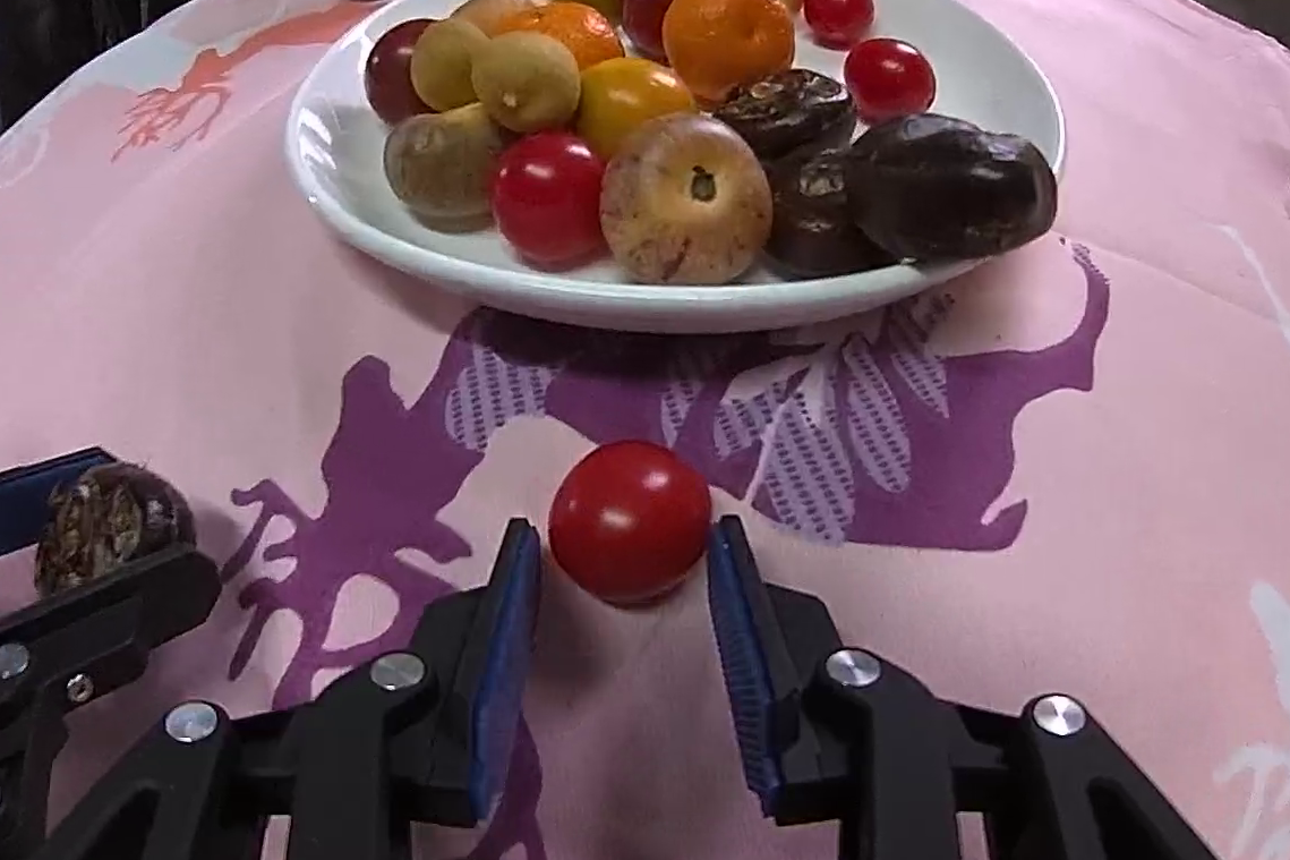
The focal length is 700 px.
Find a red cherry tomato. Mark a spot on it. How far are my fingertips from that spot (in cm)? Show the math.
Where the fingertips would meet: at (629, 554), depth ≈ 12.9 cm
Red cherry tomato: at (630, 521), depth ≈ 11.6 cm
Ahead = object depth - fingertip depth = 11.6 - 12.9 = -1.3 cm
Right of the fingertips ≈ 0.0 cm
Down from the fingertips ≈ -1.0 cm
Straight-line distance = sqrt(ahead^2 + right^2 + down^2) = sqrt((-1.3)^2 + 0.0^2 + (-1.0)^2) = 1.6 cm
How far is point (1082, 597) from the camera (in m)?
0.117
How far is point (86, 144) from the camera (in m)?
0.267
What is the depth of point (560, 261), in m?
0.172
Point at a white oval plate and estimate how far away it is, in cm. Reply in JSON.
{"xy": [972, 73], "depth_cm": 21.7}
